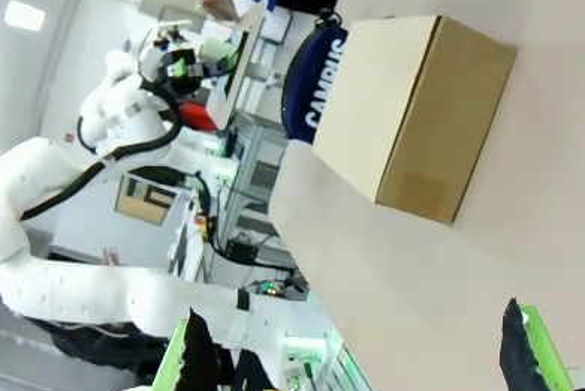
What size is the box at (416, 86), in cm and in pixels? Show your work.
True size ≈ 18.0 cm
Opposite edges: (375, 202), (442, 16)
Size in the image = sqrt((442 - 375)^2 + (202 - 16)^2) = 198 px
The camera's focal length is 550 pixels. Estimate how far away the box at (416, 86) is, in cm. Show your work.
Depth = focal length * true size / size in the image = 550 * 18.0 / 198 = 50.0 cm
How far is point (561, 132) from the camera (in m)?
0.415
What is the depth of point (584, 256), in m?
0.356
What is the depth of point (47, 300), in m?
0.836
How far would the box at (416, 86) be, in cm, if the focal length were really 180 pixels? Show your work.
Depth = focal length * true size / size in the image = 180 * 18.0 / 198 = 16.4 cm
